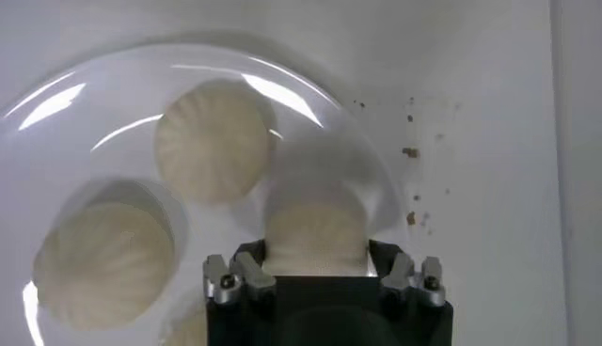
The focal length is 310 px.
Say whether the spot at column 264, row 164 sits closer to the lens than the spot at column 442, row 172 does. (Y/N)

Y.

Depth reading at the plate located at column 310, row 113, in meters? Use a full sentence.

Judging by eye, the plate located at column 310, row 113 is 0.234 m from the camera.

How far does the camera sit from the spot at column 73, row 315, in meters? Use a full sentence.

From the lens, the spot at column 73, row 315 is about 0.226 m away.

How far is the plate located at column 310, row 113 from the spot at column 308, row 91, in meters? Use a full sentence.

The distance of the plate located at column 310, row 113 from the spot at column 308, row 91 is about 0.016 m.

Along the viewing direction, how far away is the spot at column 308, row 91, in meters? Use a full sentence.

The range from the camera to the spot at column 308, row 91 is 0.229 m.

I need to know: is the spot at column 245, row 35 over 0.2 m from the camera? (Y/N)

Y.

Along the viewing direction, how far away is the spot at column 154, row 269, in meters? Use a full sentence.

Judging by eye, the spot at column 154, row 269 is 0.238 m from the camera.

